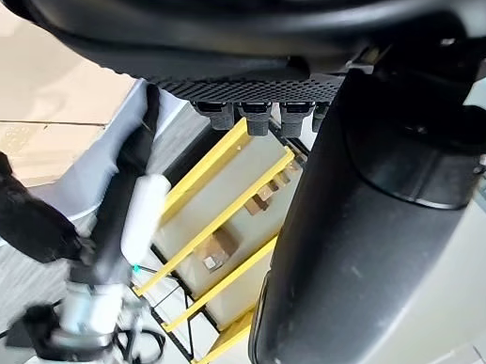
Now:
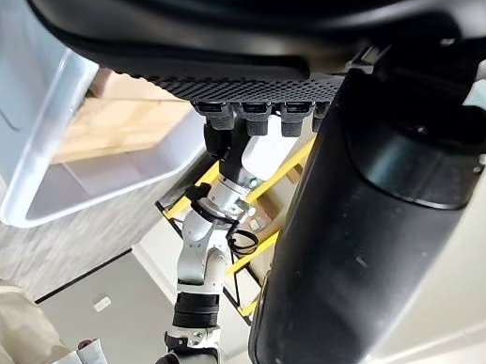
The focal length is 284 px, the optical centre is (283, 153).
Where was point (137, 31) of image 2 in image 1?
on the gripper
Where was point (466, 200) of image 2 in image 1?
on the gripper
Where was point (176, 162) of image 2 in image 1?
[81, 203]
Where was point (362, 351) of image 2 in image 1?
on the gripper
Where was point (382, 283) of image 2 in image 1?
on the gripper
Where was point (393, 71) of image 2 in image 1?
on the gripper
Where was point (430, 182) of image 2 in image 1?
on the gripper
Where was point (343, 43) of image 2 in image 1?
on the gripper
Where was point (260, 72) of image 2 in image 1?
on the gripper
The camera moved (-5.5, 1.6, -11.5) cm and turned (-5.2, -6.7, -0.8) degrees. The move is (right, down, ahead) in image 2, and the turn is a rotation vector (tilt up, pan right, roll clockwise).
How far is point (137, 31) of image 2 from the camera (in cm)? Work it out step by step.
In image 1: it moves with the camera, so can't triangulate
Depth by eye: about 6.2 cm
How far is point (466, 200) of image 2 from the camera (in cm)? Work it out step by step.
In image 1: it moves with the camera, so can't triangulate
Depth by eye: about 7.2 cm
